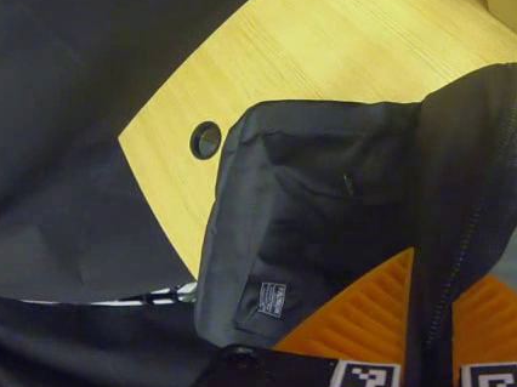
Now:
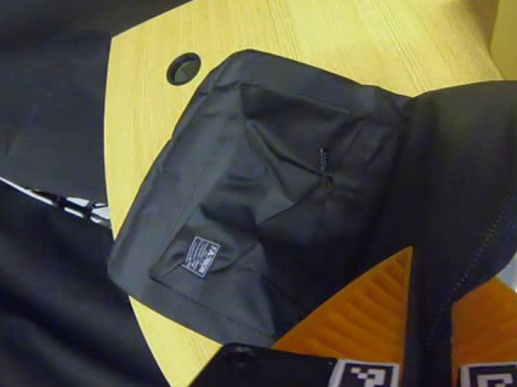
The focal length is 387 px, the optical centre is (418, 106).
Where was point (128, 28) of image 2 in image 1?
[128, 123]
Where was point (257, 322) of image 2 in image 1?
hidden
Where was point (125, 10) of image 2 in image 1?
[116, 108]
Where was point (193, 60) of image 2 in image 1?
[210, 127]
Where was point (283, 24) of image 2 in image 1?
[279, 58]
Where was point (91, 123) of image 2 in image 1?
[139, 218]
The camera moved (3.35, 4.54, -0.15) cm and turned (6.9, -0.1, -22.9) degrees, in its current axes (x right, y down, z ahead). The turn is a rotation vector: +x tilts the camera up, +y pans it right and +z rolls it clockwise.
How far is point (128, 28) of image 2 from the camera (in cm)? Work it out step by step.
Match in image 1: (128, 123)
Lens distortion: too large to triangulate
Depth ≈ 48.4 cm
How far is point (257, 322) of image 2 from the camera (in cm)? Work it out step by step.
Match in image 1: hidden, so can't triangulate
Depth ≈ 26.2 cm
